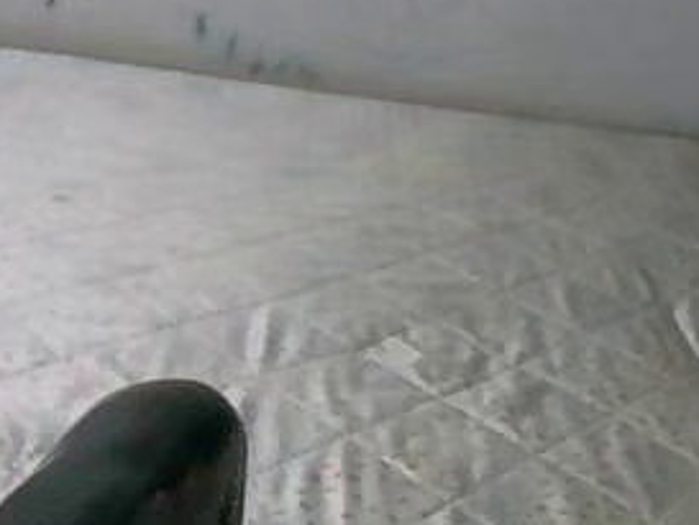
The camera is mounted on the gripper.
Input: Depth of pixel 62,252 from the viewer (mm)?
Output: approx. 932 mm
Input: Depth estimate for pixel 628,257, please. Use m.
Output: approx. 1.044 m
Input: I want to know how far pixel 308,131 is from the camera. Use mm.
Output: approx. 1272 mm
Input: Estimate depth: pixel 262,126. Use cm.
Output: approx. 126.3 cm
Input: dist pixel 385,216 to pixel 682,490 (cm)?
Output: approx. 46.6 cm
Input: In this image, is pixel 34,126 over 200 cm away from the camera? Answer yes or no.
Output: no
